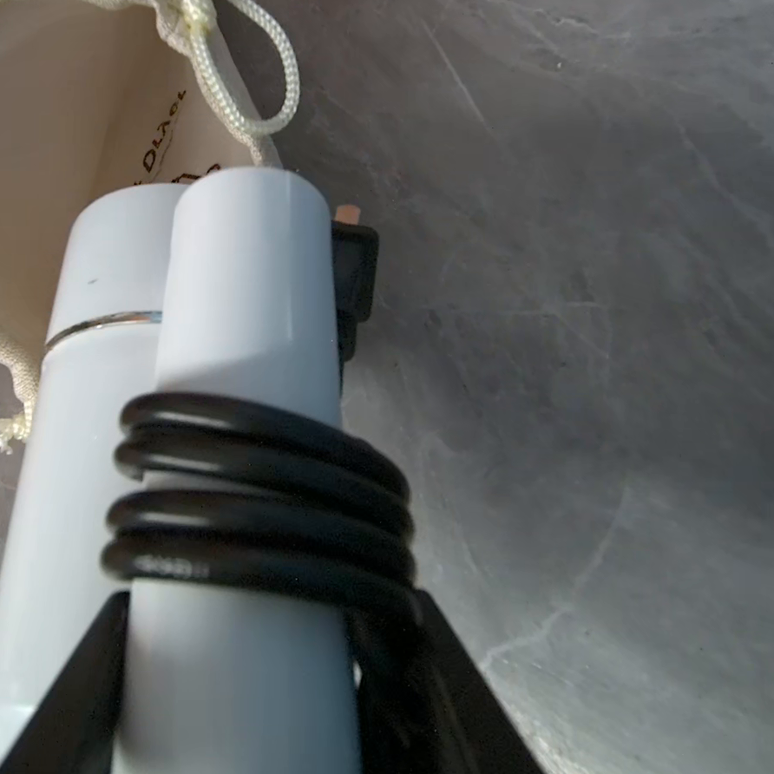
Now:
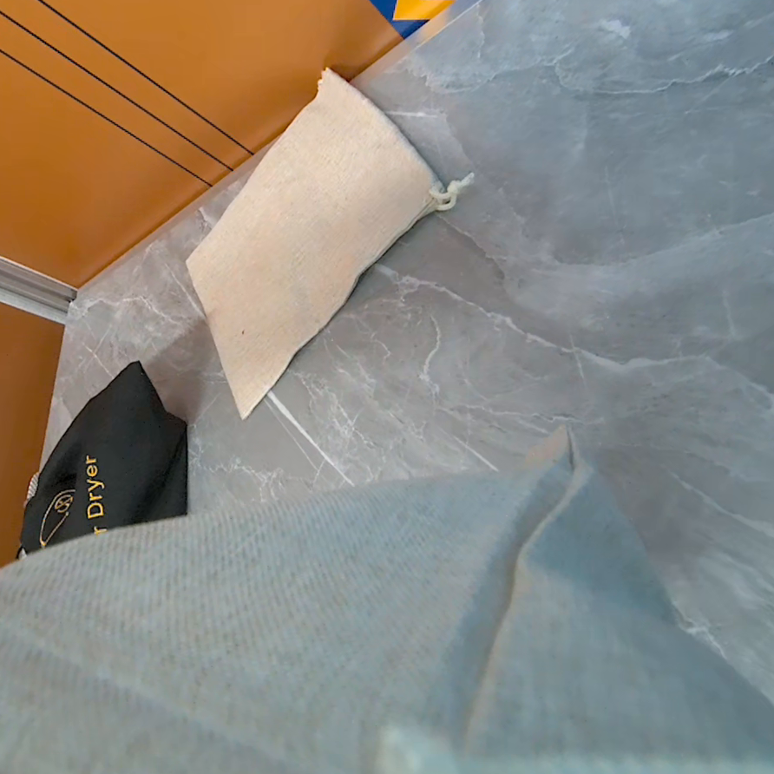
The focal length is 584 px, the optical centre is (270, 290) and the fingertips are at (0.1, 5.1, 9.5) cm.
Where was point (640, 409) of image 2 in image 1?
[689, 32]
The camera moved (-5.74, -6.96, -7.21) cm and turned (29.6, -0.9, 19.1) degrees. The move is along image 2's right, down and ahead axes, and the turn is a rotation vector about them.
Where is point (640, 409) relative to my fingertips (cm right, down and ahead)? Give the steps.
Match in image 1: (689, 32)
Lens distortion: small, but non-square pixels can throw off triangulation
Estimated depth ≈ 28.4 cm
Right of the camera ≈ 18.0 cm
Down from the camera ≈ 5.4 cm
Offset = (right, down, depth) − fingertips = (18.0, 5.4, 28.4) − (0.1, 5.1, 9.5) = (17.9, 0.3, 18.9) cm
Between the fingers? no
